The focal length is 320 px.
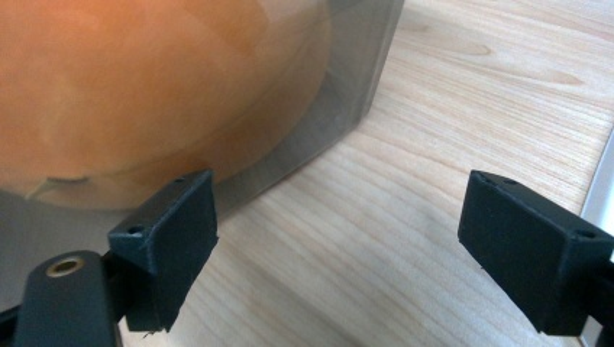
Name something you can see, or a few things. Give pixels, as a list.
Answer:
- bin (348,87)
- orange toy (145,87)

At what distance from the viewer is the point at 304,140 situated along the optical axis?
0.462 ft

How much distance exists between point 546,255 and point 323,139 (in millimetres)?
100

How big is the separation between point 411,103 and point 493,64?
0.205ft

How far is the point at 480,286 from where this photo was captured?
11.8cm

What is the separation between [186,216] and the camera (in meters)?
0.073

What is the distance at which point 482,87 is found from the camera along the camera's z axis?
0.177 m

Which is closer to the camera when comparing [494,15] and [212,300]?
[212,300]

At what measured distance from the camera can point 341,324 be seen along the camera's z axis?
113 millimetres

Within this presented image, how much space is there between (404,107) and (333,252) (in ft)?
0.296

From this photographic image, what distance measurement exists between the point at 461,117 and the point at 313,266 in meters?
0.110

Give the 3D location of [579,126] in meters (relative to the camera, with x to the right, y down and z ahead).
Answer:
(0.139, -0.024, 0.159)

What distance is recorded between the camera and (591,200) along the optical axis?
0.446 ft

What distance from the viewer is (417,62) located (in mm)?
190

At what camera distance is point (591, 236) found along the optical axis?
2.42 inches

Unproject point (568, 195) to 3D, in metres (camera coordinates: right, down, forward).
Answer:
(0.115, 0.010, 0.138)

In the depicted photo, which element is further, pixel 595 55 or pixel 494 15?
pixel 494 15

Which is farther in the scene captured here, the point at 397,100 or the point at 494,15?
the point at 494,15
